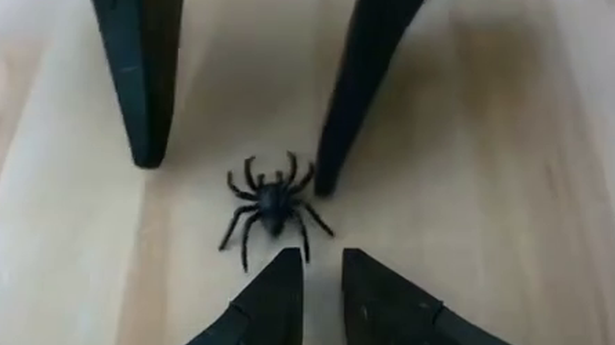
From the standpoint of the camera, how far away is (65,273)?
0.370 ft

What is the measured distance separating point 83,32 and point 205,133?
6.1 centimetres

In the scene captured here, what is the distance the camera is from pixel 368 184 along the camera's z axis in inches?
4.93

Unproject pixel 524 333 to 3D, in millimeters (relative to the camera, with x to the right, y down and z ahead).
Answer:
(52, 39, 108)

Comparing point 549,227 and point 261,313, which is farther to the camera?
point 549,227

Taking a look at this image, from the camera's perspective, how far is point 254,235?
0.118 m

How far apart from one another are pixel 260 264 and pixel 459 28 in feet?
0.330

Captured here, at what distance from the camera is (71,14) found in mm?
153

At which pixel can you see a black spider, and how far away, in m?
(274, 207), 0.118 m

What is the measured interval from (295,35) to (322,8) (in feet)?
0.048

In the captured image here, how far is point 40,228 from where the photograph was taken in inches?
4.65

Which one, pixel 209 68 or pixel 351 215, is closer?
pixel 351 215

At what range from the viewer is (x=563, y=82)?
0.465 ft

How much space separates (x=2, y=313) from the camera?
0.354 feet

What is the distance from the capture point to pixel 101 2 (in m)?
0.104

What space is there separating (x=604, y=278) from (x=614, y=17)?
3.56 inches

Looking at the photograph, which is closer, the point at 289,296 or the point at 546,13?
the point at 289,296

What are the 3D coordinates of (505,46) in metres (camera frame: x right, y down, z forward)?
(0.063, -0.040, 0.148)
